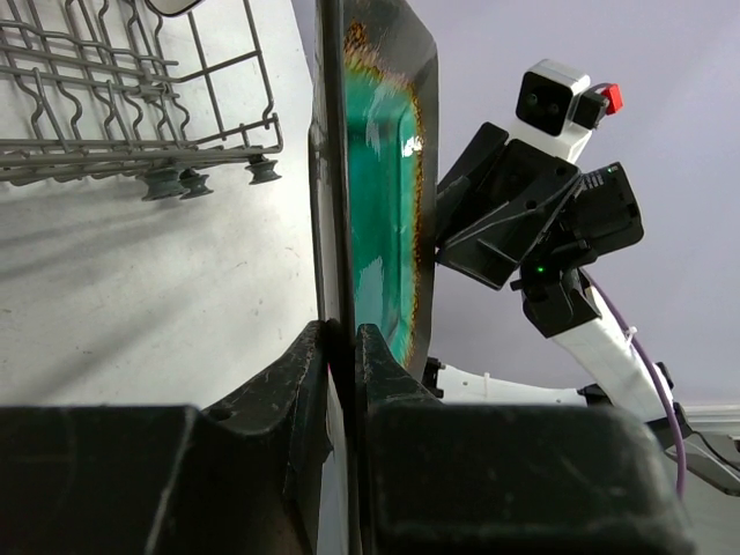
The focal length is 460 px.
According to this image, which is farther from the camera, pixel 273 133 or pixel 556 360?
pixel 556 360

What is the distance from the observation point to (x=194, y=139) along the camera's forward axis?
1.435 ft

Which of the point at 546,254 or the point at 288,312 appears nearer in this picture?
the point at 546,254

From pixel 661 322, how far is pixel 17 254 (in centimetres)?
87.1

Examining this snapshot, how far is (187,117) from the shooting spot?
0.423 meters

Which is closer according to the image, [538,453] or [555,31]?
[538,453]

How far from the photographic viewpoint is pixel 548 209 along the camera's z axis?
0.320m

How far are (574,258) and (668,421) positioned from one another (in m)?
0.250

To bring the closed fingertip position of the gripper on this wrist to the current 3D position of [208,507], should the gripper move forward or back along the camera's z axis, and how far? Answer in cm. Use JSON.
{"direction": "back", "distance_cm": 11.0}

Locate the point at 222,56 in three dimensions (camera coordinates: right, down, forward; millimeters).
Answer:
(-156, -253, 505)

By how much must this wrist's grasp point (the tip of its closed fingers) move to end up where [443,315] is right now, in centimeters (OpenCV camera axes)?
(16.5, 4.8, 73.8)

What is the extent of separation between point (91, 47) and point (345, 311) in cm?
34.1

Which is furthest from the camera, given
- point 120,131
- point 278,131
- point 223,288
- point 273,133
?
point 273,133

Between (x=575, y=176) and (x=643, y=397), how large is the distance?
323mm

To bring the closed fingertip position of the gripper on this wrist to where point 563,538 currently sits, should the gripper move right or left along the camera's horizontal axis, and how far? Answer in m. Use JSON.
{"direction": "right", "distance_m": 0.018}

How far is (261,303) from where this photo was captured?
0.514 metres

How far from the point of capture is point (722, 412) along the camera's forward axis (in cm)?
77.1

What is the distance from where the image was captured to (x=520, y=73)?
0.699m

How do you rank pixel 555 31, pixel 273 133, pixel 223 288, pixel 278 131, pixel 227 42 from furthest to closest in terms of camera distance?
1. pixel 555 31
2. pixel 273 133
3. pixel 227 42
4. pixel 223 288
5. pixel 278 131

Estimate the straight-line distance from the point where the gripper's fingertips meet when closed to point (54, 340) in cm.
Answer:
23.3

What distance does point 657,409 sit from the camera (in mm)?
503

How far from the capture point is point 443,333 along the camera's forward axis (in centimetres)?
90.2

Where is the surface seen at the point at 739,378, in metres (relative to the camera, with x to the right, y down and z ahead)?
(0.637, 0.163, 0.756)

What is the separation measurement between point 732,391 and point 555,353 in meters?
0.286

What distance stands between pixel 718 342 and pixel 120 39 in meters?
0.925

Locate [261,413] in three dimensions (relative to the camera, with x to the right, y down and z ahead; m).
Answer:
(-0.016, 0.022, 0.075)

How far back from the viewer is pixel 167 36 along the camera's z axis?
0.420 m
